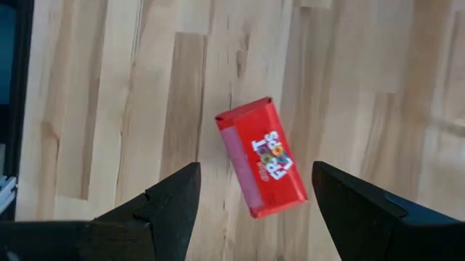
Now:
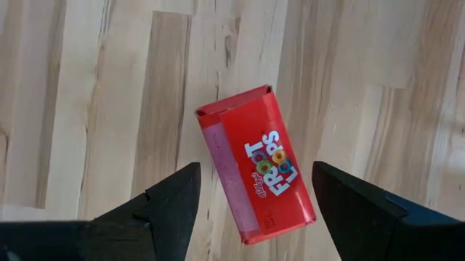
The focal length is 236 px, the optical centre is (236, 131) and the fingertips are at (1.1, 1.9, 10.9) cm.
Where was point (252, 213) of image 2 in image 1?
[258, 193]
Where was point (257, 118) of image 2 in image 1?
[261, 122]
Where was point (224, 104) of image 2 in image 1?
[236, 112]
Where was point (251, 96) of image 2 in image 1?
[256, 105]
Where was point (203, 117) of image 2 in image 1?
[220, 121]
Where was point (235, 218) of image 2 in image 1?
[245, 197]
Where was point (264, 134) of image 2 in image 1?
[266, 134]
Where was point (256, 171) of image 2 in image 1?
[260, 161]
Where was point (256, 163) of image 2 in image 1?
[261, 155]
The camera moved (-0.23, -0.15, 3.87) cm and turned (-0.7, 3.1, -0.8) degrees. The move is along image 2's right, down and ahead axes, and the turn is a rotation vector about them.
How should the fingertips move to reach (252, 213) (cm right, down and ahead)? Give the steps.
Same point in image 1: (258, 193)
Lens distortion: small
With the camera's turn undone = (258, 193) rotated by (0.7, -3.1, 0.8) degrees = (244, 190)
Parallax in y = 190 − 213 = -23 px
Pixels from centre = 190 − 131 = 59 px
Depth = (focal length × move down − pixels from centre × move ahead) / parallax = (236 × (-0.15) − 59 × 3.87) / (-23) = (-35.4 − 228.33) / (-23) = -263.73 / (-23) = 11.5 cm
Right of the camera = (x − centre x) × depth / focal length = (252 − 236) × 11.5 / 236 = 0.8 cm
Down from the camera = (y − centre y) × depth / focal length = (213 − 131) × 11.5 / 236 = 4.0 cm
From the fingertips = (right, down, depth) − fingertips = (0.8, 4.0, 11.5) − (1.1, 1.9, 10.9) = (-0.3, 2.1, 0.6) cm
Between the fingers? no
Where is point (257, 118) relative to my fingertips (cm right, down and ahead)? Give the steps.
Same point in image 1: (261, 122)
Lens distortion: small
With the camera's turn undone = (261, 122) rotated by (0.7, -3.1, 0.8) degrees = (248, 119)
Parallax in x = 248 − 257 = -9 px, too small to triangulate
Depth ≈ 11.0 cm
Right of the camera = (x − centre x) × depth / focal length = (257 − 236) × 11.0 / 236 = 1.0 cm
Down from the camera = (y − centre y) × depth / focal length = (118 − 131) × 11.0 / 236 = -0.6 cm
From the fingertips = (right, down, depth) − fingertips = (1.0, -0.6, 11.0) − (1.1, 1.9, 10.9) = (-0.1, -2.5, 0.1) cm
Between the fingers? no
